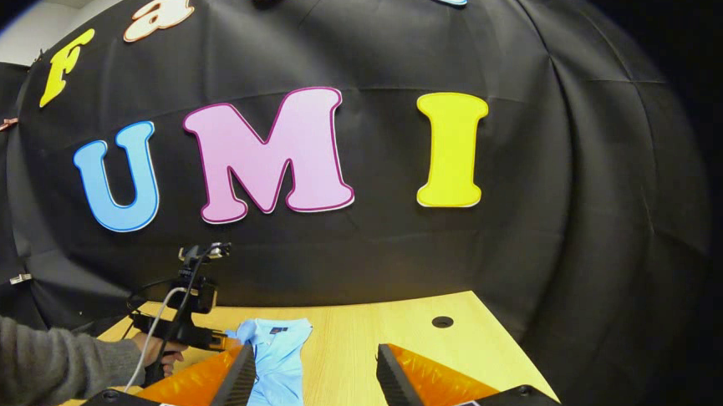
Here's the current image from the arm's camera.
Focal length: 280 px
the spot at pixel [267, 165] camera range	54.2 centimeters
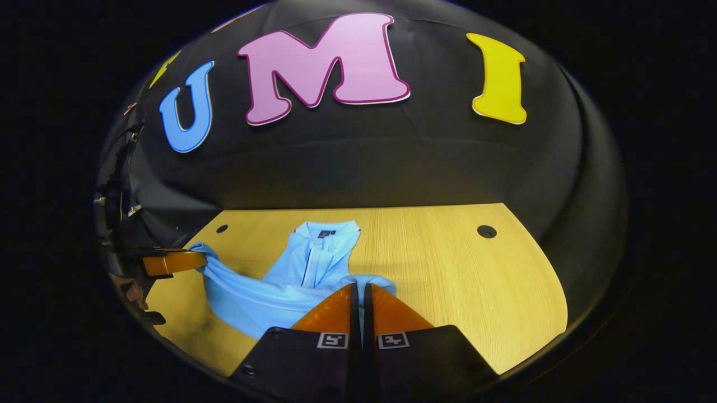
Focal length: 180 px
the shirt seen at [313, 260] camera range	32.7 centimeters
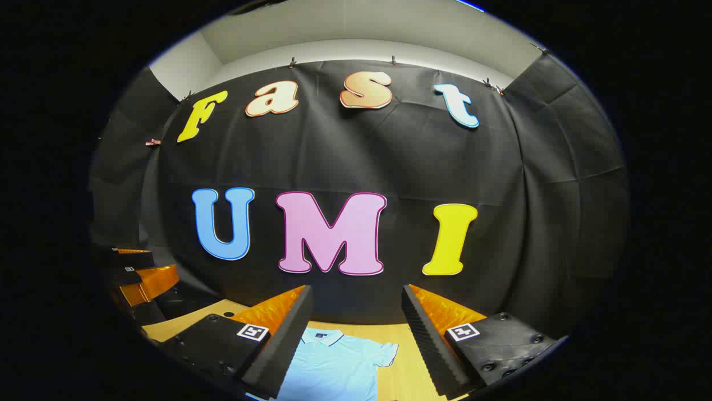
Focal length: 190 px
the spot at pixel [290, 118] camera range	58.6 centimeters
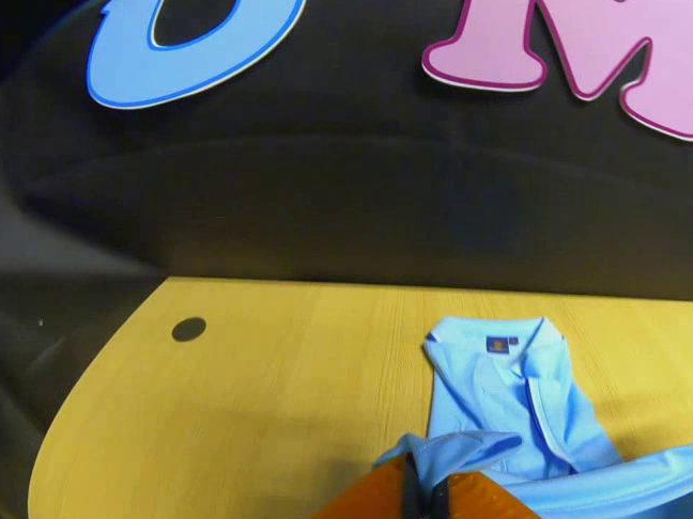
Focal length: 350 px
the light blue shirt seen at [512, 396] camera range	28.0 centimeters
